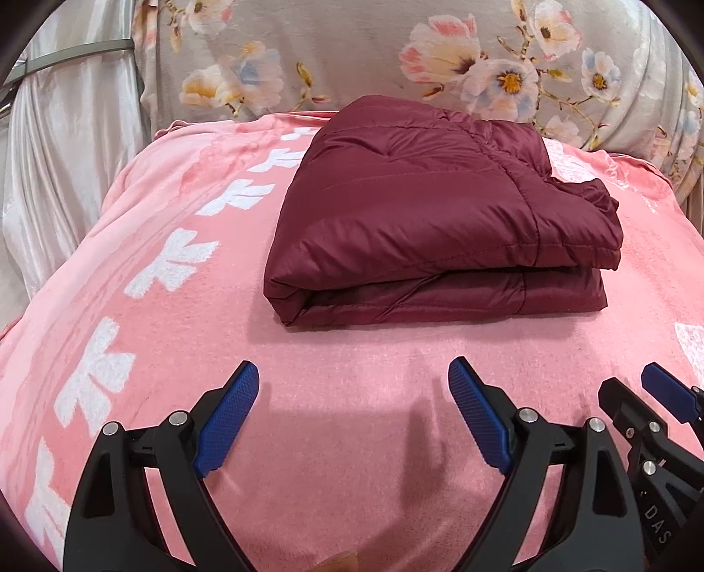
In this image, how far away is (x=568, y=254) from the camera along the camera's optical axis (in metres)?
0.116

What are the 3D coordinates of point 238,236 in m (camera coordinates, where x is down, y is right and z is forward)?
(-0.052, -0.121, 0.267)

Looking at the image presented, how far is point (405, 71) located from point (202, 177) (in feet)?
1.558

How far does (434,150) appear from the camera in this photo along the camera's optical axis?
0.193 meters

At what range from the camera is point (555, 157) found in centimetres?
42.5

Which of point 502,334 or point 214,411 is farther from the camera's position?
point 502,334

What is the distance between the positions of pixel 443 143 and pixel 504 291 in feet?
0.444

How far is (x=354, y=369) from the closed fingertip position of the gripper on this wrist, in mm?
22

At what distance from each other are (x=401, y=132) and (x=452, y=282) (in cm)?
14.9

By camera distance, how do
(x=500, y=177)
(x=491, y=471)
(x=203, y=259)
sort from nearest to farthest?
(x=491, y=471)
(x=500, y=177)
(x=203, y=259)

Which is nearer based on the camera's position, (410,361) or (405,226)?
(405,226)

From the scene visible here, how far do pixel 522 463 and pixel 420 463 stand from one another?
6.9cm

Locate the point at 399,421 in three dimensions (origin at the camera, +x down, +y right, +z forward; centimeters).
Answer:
(6.9, 2.4, 12.4)

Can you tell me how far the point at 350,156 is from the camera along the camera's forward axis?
187 millimetres

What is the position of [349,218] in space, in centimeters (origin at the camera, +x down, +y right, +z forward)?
(-3.4, -0.2, 13.3)

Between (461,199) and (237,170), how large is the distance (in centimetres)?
44.4

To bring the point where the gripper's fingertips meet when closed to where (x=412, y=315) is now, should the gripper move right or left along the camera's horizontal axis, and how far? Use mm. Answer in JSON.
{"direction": "right", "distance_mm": 36}

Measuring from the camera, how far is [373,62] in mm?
435

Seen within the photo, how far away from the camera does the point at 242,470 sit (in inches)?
4.15

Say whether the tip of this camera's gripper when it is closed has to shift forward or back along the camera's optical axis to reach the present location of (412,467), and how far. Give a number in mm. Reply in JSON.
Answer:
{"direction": "back", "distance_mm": 26}

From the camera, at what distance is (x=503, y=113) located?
0.494 meters

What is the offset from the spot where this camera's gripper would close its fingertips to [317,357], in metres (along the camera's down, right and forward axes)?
(0.008, -0.021, 0.026)

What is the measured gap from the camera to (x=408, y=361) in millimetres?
149

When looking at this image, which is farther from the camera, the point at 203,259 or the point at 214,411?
the point at 203,259

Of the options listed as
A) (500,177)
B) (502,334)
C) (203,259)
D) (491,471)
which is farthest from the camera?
(203,259)

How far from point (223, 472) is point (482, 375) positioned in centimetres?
15.2

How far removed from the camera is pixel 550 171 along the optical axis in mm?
202
